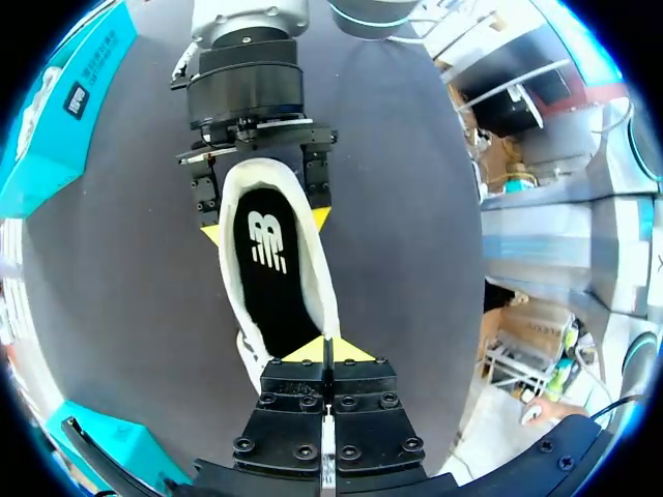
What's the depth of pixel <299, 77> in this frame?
About 8.8 centimeters
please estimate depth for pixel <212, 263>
About 21.5 centimeters
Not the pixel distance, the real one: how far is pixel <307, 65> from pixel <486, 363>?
About 227.7 centimeters
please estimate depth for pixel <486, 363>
About 142.6 centimeters
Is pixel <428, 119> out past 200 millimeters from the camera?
Yes
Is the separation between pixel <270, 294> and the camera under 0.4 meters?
Yes
